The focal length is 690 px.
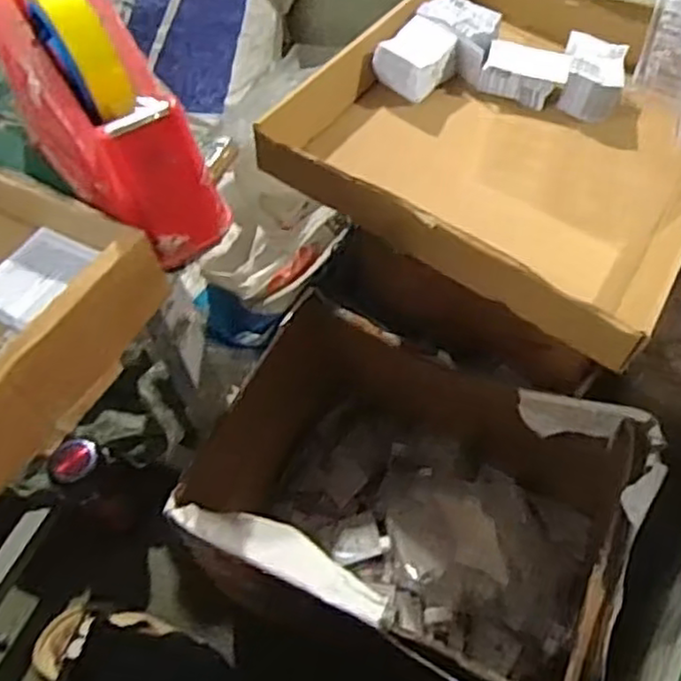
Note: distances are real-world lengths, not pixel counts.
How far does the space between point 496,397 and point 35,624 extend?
2.298ft

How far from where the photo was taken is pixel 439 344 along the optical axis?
0.878 metres

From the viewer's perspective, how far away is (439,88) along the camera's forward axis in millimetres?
701

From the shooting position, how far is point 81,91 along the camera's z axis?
0.379 metres

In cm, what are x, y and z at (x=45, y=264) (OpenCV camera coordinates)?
(-16.6, -5.0, 41.6)

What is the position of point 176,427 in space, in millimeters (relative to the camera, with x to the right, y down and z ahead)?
(-151, 69, 720)

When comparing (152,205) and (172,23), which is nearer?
(152,205)

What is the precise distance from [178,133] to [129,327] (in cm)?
10.9

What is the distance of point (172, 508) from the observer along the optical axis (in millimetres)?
752

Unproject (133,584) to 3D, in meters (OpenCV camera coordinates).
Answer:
(-0.292, 0.329, 1.167)

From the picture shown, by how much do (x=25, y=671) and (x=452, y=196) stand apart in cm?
86.2

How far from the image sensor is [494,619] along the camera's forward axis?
0.951 meters

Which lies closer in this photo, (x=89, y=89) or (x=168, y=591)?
(x=89, y=89)

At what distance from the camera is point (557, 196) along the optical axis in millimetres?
629

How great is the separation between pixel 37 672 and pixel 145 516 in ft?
0.675

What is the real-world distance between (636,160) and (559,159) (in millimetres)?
75

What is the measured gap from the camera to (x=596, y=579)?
2.303ft

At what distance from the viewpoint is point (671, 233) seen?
21.91 inches

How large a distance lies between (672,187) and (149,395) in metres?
0.539

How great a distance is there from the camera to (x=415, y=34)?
26.08 inches
